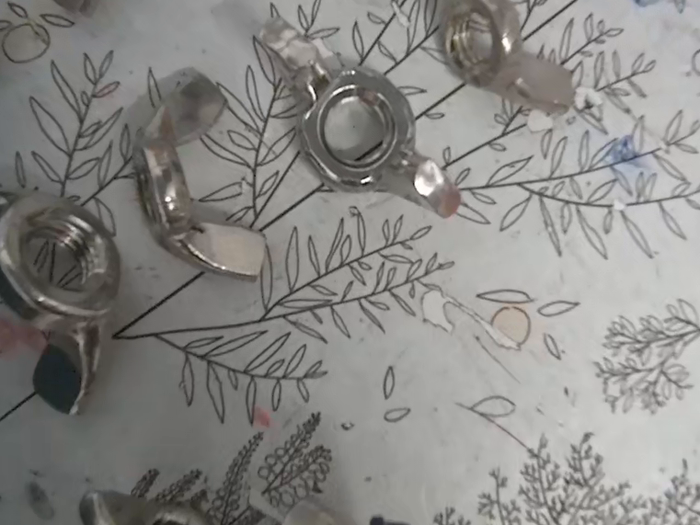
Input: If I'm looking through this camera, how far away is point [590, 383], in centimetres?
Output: 11.8 centimetres
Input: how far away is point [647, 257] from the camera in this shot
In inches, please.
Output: 4.7 inches
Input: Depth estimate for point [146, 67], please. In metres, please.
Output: 0.109 metres
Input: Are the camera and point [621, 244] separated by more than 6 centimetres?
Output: Yes
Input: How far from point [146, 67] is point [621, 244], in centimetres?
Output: 9.3 centimetres
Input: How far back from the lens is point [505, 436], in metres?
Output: 0.117 metres
